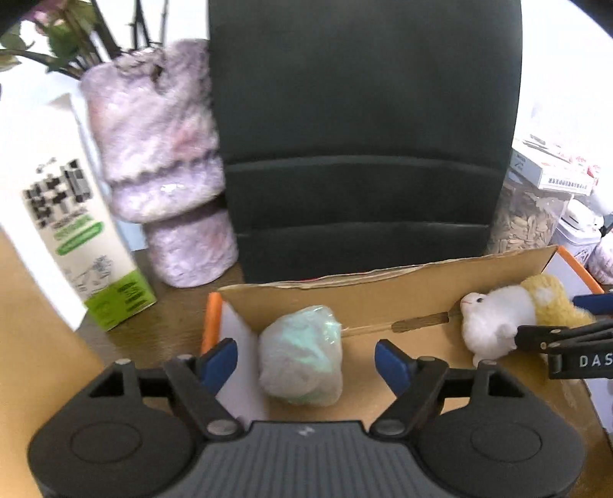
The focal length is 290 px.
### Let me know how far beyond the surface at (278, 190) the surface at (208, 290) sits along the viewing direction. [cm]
5.9

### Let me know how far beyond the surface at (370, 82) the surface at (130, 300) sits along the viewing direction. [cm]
8.0

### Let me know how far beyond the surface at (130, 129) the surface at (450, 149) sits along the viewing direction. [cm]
3.7

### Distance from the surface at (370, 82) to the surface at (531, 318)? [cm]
21.6

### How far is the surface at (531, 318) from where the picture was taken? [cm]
17.0

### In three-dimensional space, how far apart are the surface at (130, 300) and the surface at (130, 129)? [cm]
16.4

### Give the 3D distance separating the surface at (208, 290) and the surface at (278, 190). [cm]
12.8

